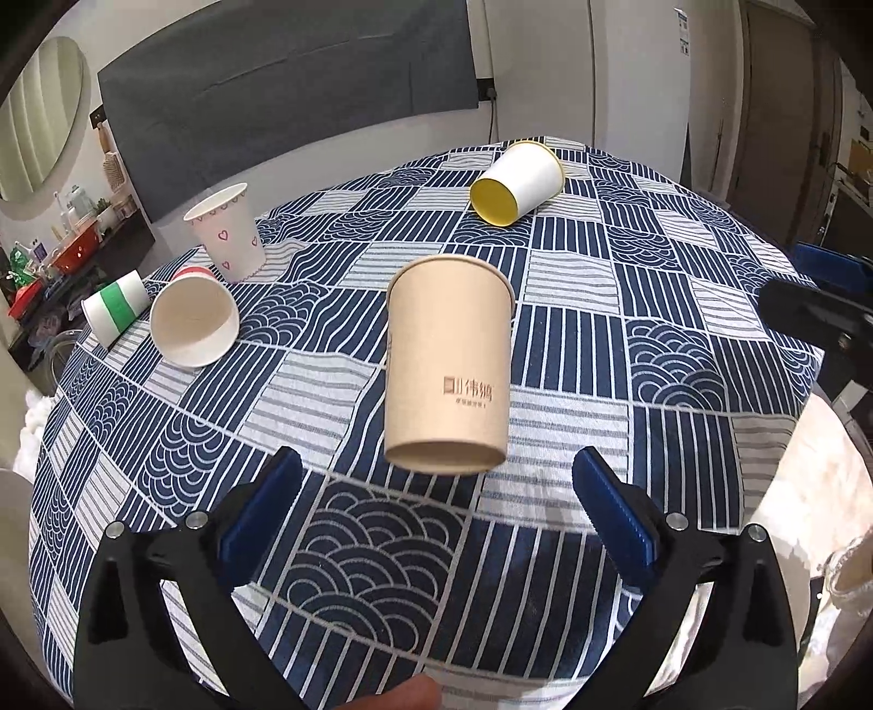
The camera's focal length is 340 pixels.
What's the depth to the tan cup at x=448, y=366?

5.0 inches

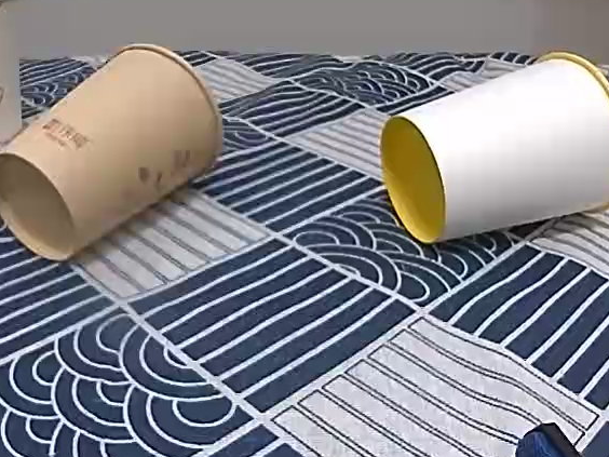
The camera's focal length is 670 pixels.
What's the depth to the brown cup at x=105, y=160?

9.7 inches

